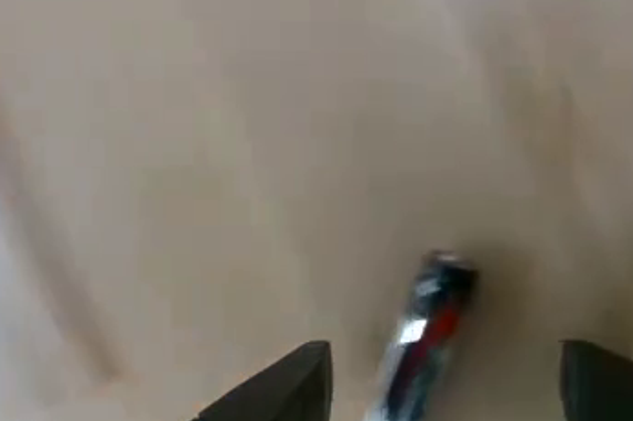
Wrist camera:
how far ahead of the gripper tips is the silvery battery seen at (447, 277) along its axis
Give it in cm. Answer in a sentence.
Ignoring sideways offset, the silvery battery is ahead of the fingertips along the approach axis by 0.6 cm.
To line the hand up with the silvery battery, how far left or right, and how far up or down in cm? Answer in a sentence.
The alignment correction needed for the silvery battery in the end effector's frame is 0.2 cm left and 1.6 cm up.
